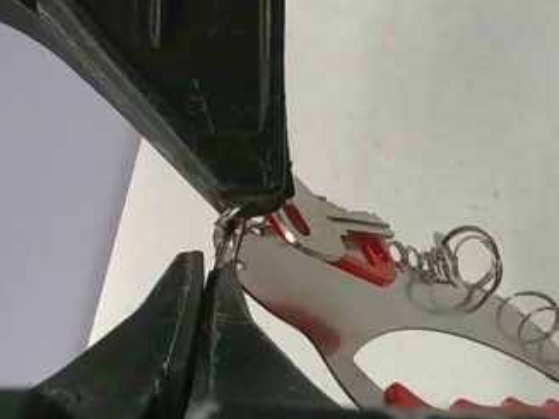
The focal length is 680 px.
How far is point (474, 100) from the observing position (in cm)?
50.3

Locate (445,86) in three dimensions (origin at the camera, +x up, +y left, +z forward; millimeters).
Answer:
(95, -127, 527)

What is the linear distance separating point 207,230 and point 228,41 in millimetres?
565

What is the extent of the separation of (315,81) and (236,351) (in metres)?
0.57

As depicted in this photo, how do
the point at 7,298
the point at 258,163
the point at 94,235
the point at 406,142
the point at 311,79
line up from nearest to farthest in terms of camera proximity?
the point at 258,163
the point at 406,142
the point at 311,79
the point at 7,298
the point at 94,235

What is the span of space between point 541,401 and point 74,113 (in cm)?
61.2

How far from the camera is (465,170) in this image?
48.8cm

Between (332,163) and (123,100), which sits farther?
(332,163)

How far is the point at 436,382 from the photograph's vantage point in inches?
17.84

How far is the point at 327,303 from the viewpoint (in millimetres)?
158

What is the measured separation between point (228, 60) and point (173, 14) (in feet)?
0.05

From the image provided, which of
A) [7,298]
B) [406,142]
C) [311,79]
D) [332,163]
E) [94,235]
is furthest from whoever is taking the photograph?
[94,235]

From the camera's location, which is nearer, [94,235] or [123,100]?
[123,100]

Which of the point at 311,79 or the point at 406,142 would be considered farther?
the point at 311,79

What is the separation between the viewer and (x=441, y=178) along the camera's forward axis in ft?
1.65

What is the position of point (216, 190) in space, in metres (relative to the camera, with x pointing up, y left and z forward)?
(0.004, 0.012, 0.128)

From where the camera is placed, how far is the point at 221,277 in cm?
12.7

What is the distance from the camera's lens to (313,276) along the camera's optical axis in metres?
0.15

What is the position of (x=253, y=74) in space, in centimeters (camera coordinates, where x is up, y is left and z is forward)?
(2.6, 0.5, 12.9)

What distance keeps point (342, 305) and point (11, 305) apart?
0.66 m

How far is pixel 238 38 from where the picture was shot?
12.9 centimetres

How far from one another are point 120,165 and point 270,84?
743 millimetres

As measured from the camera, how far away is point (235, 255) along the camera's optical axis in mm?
145
